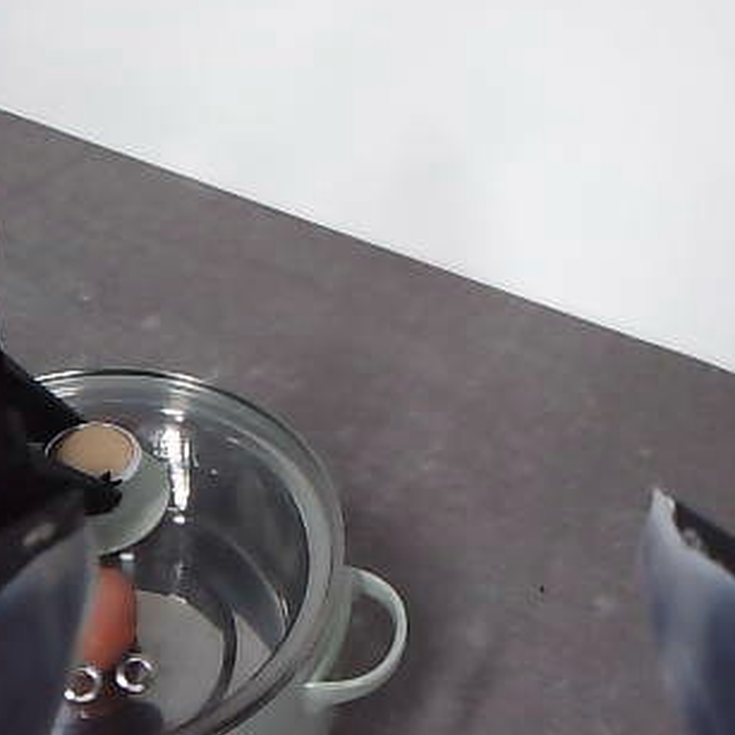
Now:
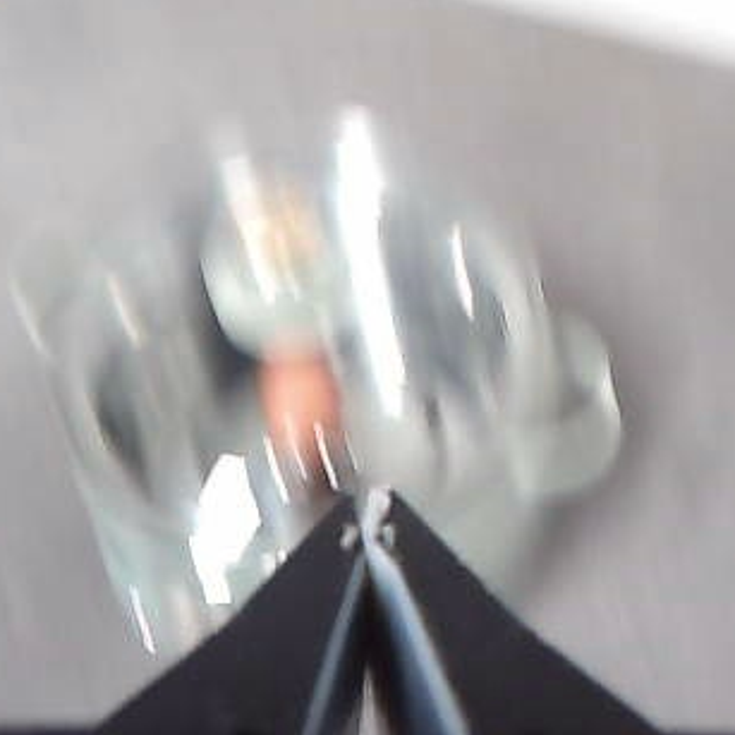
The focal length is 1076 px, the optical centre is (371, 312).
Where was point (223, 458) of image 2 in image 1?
hidden
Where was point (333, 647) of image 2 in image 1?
on the gripper
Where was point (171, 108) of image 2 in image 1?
out of view
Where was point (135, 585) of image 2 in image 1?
out of view
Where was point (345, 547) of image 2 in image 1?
on the gripper
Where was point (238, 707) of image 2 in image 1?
on the gripper
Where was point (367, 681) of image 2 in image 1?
on the gripper
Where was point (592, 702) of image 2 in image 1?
on the gripper
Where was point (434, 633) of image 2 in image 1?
on the gripper
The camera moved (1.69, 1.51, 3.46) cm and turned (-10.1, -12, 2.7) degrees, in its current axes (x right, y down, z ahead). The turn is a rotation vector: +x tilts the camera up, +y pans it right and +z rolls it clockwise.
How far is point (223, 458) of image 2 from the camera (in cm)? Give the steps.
Match in image 1: hidden, so can't triangulate
Depth ≈ 60.0 cm
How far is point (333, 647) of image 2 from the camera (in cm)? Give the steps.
Match in image 1: it moves with the camera, so can't triangulate
Depth ≈ 9.4 cm
